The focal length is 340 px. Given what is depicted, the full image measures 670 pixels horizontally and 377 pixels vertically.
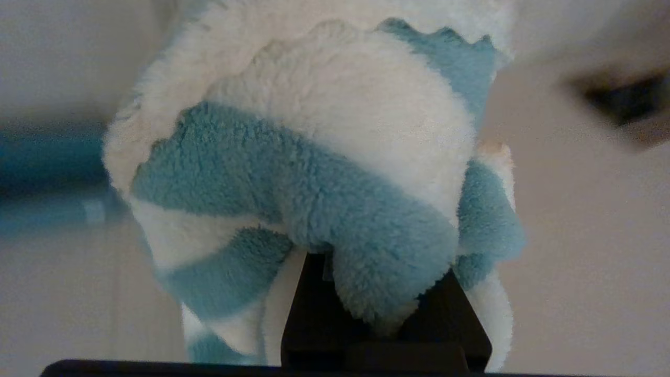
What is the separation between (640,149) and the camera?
0.400 m

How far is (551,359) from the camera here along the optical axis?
248mm

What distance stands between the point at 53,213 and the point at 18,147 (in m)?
0.055

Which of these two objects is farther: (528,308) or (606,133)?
(606,133)

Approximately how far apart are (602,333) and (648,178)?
218 mm

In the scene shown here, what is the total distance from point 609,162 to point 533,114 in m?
0.098

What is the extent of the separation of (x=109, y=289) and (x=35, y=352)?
51 millimetres

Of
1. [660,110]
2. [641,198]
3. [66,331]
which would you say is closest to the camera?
[66,331]

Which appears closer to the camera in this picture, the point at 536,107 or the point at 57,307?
the point at 57,307

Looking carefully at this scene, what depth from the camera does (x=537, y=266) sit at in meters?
0.292

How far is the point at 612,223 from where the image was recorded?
0.330 metres

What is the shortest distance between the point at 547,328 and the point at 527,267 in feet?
0.168

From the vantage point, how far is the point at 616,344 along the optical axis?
0.260 metres

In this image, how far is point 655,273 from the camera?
0.302 meters

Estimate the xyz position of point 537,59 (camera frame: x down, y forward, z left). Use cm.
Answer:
(-19.1, 48.1, -29.0)

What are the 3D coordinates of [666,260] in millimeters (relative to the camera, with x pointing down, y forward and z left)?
(62, 311, -308)

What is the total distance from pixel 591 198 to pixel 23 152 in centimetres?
50.2

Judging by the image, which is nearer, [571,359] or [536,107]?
[571,359]

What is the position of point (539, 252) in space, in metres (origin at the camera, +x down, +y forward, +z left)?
(0.053, 0.301, -0.183)

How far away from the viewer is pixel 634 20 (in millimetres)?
497

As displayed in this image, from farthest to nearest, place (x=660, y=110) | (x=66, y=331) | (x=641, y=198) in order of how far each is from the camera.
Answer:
(x=660, y=110), (x=641, y=198), (x=66, y=331)

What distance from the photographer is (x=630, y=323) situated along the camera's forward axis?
0.271 meters

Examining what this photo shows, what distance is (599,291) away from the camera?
28.5cm
